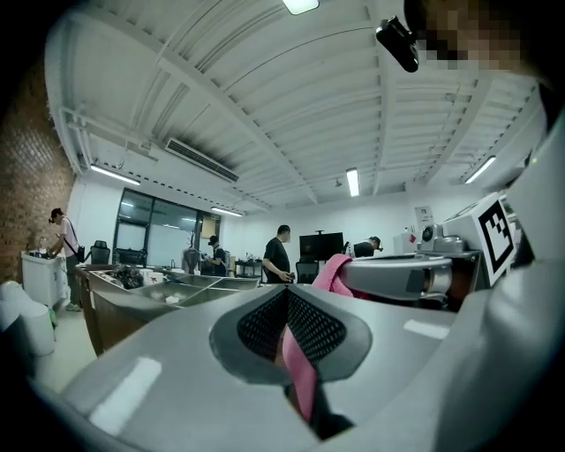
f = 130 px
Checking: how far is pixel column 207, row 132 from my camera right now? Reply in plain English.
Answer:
Measured from the camera, pixel column 207, row 132 is 1.72 metres away.
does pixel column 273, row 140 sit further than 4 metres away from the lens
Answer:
nope
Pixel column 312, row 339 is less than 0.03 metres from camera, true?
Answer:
nope
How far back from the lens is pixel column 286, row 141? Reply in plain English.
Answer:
Pixel column 286, row 141 appears at a camera distance of 2.11 metres.
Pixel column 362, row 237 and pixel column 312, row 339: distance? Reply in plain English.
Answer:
A straight line from pixel column 362, row 237 to pixel column 312, row 339 would be 3.63 metres long.
